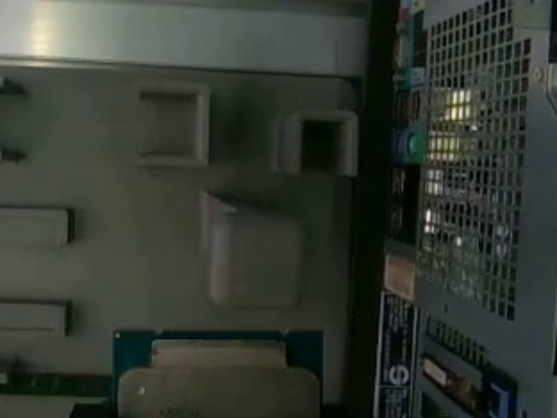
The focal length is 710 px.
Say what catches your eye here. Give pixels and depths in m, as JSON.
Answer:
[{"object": "tray", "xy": [90, 225], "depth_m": 0.346}]

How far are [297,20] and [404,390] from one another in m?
0.194

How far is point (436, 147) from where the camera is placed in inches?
12.14

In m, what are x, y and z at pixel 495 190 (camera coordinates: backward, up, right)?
(-0.257, 0.007, 0.074)

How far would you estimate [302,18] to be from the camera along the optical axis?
14.29 inches

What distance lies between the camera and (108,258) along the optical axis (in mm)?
350

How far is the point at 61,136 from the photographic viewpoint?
340 millimetres

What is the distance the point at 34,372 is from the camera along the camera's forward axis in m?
0.349

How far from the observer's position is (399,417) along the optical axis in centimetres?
37.2

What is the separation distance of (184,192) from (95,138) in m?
0.052

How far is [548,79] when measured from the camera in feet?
0.744

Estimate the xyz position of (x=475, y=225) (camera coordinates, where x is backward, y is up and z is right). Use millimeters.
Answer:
(-272, -6, 71)

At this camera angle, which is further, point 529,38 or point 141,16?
point 141,16

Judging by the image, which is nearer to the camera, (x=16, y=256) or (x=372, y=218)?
(x=16, y=256)

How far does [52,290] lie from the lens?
0.346m

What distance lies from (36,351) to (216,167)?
13.0cm

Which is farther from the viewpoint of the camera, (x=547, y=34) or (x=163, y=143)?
(x=163, y=143)

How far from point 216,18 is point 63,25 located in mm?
78
